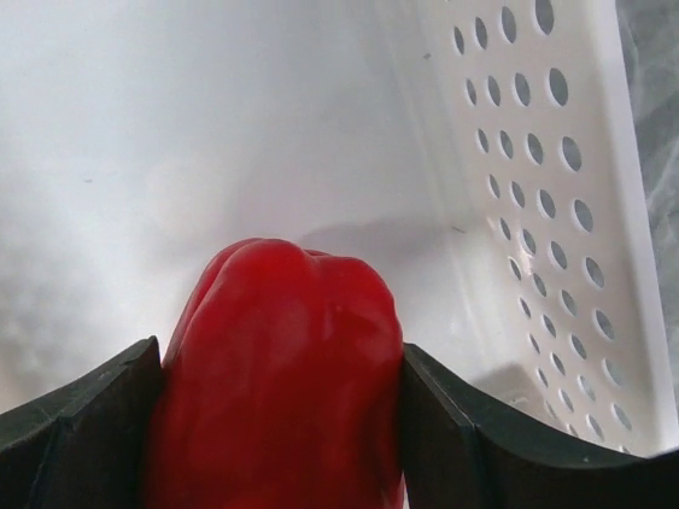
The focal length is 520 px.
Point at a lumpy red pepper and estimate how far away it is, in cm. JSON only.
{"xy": [270, 501], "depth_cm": 11.1}
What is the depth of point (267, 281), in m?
0.12
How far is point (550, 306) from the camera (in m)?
0.16
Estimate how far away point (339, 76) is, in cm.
17.0
